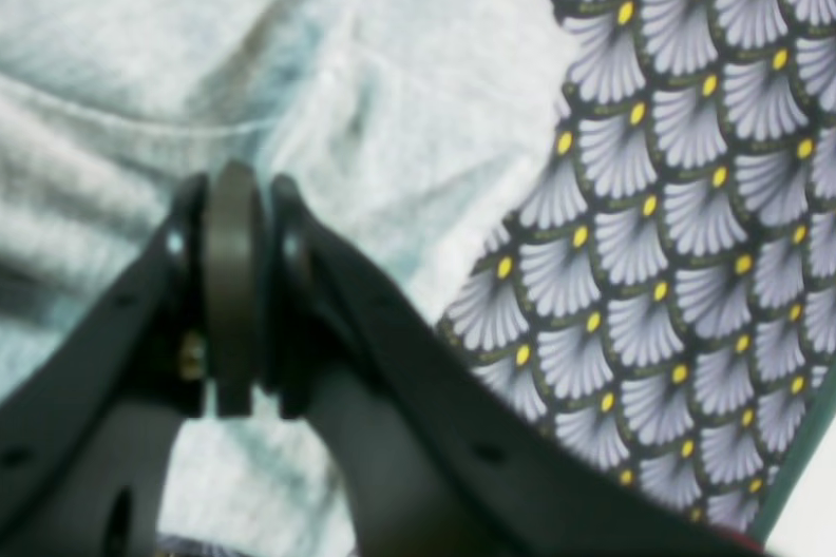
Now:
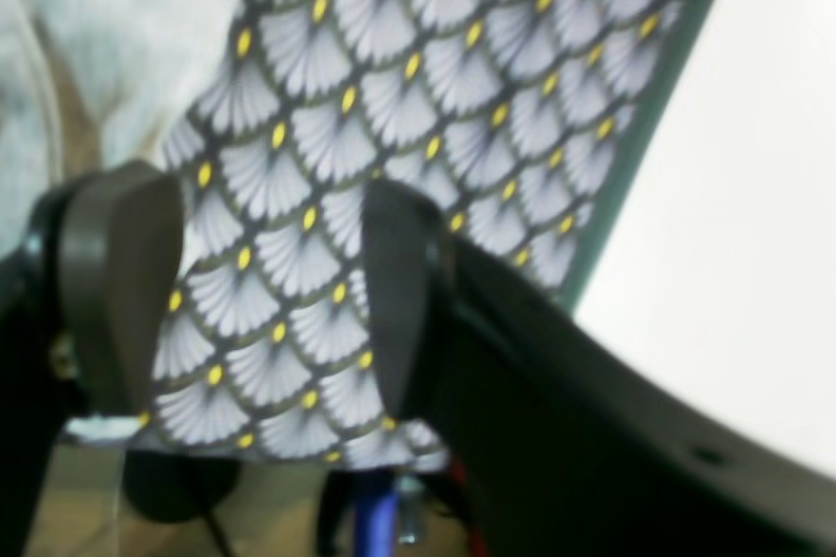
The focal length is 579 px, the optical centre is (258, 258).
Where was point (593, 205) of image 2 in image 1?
[828, 368]
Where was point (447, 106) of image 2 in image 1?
[689, 249]
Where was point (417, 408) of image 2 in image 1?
on the gripper
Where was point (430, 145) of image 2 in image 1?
[666, 289]
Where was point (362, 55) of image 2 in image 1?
[611, 191]
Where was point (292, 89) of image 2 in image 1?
[536, 221]
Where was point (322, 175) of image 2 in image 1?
[551, 312]
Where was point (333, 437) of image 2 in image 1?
out of view
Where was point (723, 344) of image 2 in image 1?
out of view
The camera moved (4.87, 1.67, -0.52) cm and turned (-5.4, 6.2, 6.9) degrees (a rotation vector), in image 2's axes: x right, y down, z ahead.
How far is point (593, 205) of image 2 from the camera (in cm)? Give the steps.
In image 1: (828, 368)
Lens distortion: too large to triangulate
Depth by eye ≈ 23.7 cm
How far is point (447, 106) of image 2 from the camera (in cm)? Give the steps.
In image 1: (689, 249)
Lens distortion: small
Corrected for the turn = (689, 249) rotated by (5.4, -6.2, -6.9) degrees = (595, 152)
Disparity in x = 595 - 447 = 148 px
Pixels from centre = 595 - 258 = 337 px
Depth = (focal length * move right - pixels from centre * move ahead) / disparity = (579 * 4.87 - 337 * (-0.52)) / 148 = (2819.73 - (-175.24)) / 148 = 2994.97 / 148 = 20.2 cm
